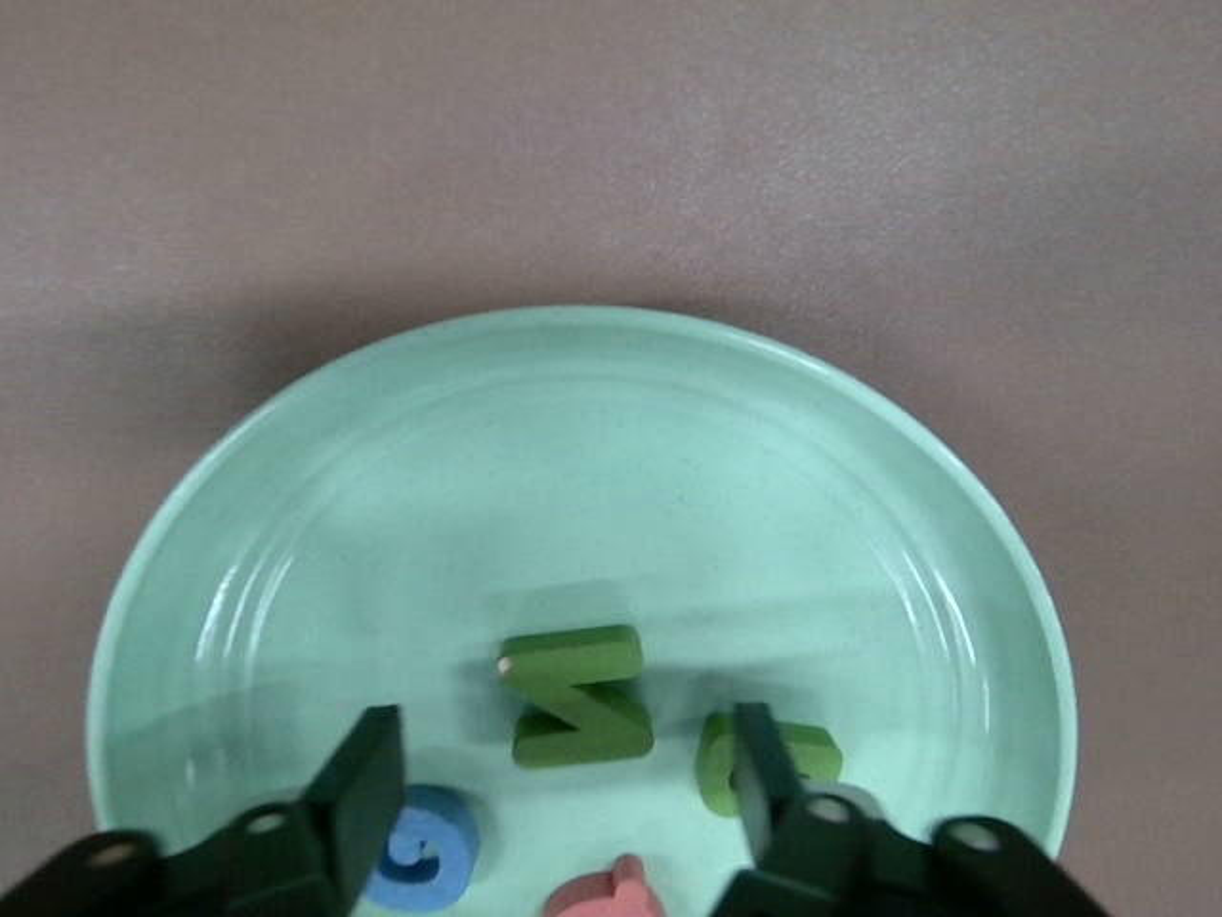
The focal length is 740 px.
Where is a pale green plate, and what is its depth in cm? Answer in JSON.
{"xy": [575, 440], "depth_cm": 15.2}
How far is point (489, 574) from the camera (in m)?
0.160
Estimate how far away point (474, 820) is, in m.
0.174
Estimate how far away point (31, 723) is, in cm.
17.3
